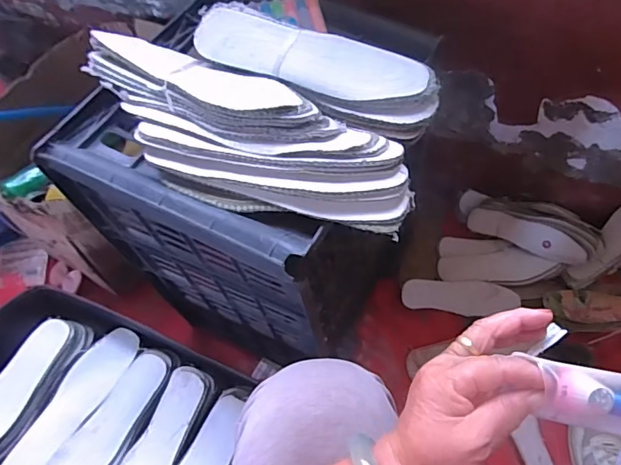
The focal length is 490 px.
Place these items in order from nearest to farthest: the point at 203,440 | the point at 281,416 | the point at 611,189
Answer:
the point at 281,416, the point at 203,440, the point at 611,189

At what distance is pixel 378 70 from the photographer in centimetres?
46.1

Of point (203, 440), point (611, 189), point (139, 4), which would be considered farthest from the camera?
point (139, 4)

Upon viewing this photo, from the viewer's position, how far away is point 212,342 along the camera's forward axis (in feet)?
2.973

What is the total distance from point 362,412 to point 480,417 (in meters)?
0.120

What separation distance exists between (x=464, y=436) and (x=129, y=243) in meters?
0.479

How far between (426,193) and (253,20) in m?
0.576

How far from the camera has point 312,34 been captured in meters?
0.479

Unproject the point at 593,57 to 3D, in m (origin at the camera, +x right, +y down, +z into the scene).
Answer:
(0.385, -0.238, 0.605)

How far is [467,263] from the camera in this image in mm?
887

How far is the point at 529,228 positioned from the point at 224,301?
1.801 feet

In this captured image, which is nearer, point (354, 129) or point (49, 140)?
point (354, 129)

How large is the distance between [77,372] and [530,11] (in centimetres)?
79.3

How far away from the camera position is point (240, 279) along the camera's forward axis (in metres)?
0.553

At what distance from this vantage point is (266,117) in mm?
426

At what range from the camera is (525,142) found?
77.6 cm

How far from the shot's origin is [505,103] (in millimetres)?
727

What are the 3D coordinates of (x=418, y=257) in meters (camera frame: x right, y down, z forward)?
(0.210, 0.047, 0.906)

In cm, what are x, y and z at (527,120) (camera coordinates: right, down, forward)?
(34.9, -18.1, 73.3)

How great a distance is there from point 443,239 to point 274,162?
0.565 metres

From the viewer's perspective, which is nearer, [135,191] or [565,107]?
[135,191]

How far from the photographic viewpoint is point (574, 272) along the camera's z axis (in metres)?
0.831

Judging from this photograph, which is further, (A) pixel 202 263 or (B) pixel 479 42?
(B) pixel 479 42
